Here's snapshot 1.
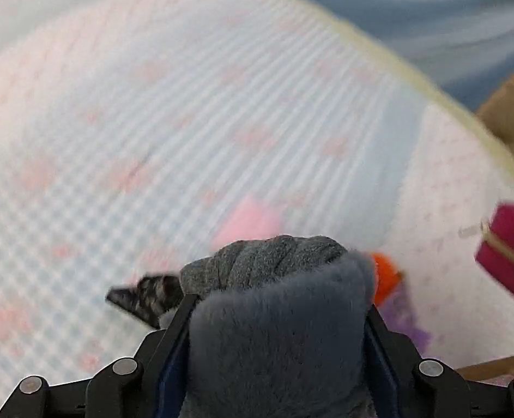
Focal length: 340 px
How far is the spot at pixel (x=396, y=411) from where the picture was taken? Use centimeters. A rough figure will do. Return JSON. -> {"estimate_cm": 6}
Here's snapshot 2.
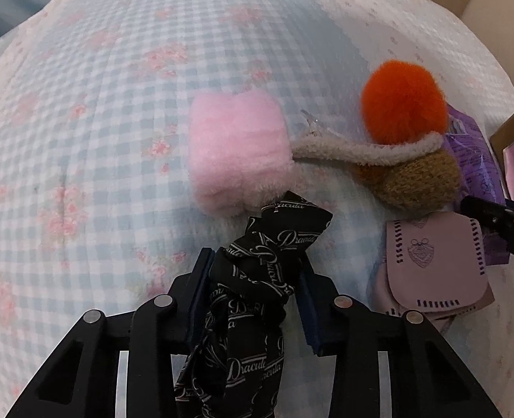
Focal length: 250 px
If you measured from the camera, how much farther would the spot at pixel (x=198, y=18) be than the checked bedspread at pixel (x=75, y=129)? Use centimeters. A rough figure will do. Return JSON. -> {"estimate_cm": 6}
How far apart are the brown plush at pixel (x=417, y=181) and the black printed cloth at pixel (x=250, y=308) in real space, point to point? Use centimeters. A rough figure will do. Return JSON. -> {"estimate_cm": 13}
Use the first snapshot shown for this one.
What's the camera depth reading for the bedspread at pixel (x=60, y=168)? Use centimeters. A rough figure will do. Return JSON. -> {"estimate_cm": 34}
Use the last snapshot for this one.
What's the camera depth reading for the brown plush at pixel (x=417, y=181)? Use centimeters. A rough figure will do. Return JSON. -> {"estimate_cm": 14}
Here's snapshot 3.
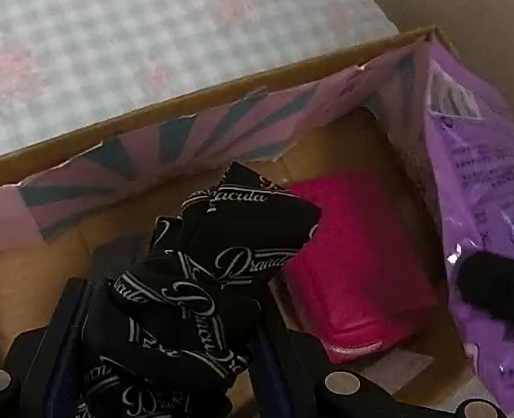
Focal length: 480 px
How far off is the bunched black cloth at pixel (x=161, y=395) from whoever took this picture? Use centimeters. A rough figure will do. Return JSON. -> {"estimate_cm": 9}
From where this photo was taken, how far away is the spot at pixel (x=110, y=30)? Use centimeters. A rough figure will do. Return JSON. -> {"estimate_cm": 31}
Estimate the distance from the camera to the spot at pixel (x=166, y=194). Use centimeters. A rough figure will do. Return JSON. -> {"estimate_cm": 26}
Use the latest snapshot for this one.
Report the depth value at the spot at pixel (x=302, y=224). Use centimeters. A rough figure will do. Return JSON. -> {"estimate_cm": 12}
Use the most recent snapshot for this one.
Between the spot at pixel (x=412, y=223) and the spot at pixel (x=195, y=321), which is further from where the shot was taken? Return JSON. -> {"estimate": "spot at pixel (x=412, y=223)"}
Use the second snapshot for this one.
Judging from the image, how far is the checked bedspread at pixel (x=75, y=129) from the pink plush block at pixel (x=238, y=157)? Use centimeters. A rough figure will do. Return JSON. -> {"estimate_cm": 16}
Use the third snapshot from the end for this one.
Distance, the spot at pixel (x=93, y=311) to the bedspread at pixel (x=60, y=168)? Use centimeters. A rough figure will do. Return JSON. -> {"estimate_cm": 17}
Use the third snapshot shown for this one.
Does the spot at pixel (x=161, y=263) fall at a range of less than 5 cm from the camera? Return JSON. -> {"estimate": false}
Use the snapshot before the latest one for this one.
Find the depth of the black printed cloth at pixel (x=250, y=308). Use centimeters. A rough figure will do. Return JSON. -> {"estimate_cm": 9}
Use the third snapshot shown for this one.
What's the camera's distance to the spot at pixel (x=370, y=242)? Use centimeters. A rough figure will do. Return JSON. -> {"estimate_cm": 26}
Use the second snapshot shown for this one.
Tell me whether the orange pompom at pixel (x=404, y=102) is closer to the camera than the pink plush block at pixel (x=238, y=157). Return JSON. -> {"estimate": false}
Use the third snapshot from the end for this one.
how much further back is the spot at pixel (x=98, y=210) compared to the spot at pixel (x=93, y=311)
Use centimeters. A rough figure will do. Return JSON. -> {"estimate_cm": 5}
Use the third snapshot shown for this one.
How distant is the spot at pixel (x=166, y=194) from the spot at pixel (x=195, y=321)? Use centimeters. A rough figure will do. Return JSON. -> {"estimate_cm": 17}
